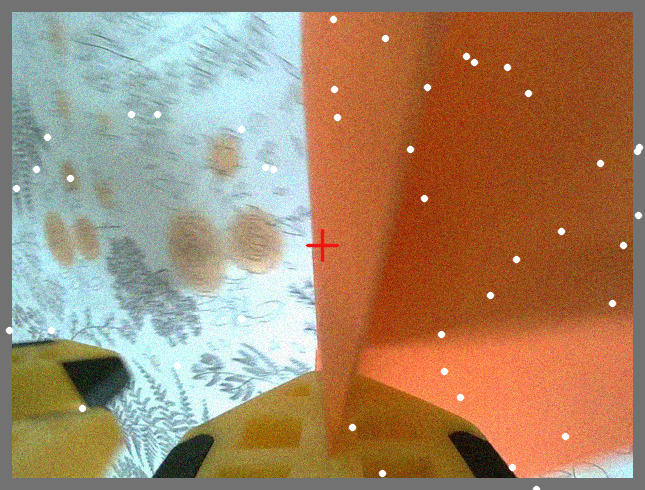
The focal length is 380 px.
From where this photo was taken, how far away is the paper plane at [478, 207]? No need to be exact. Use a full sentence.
Seen from the camera, the paper plane at [478, 207] lies at a depth of 11 cm.
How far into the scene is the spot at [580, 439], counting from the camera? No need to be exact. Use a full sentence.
The distance between the lens and the spot at [580, 439] is 11 cm.
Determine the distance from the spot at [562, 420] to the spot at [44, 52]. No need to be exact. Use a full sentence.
The straight-line distance between the spot at [562, 420] and the spot at [44, 52] is 30 cm.
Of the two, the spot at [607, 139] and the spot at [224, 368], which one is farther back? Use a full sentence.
Out of the spot at [607, 139] and the spot at [224, 368], the one further from the camera is the spot at [224, 368].
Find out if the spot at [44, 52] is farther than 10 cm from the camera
yes
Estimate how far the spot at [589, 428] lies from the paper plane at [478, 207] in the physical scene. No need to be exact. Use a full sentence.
In the real scene, the paper plane at [478, 207] and the spot at [589, 428] are separated by 7 cm, point to point.
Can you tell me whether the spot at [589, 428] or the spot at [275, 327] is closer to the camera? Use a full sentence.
In the comparison between the spot at [589, 428] and the spot at [275, 327], the closer to the camera is the spot at [589, 428].
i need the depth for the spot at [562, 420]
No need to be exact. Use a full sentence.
The camera's distance to the spot at [562, 420] comes out to 11 cm.
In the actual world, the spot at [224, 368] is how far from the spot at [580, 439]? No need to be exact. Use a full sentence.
The spot at [580, 439] lies at a distance from the spot at [224, 368] of about 15 cm.
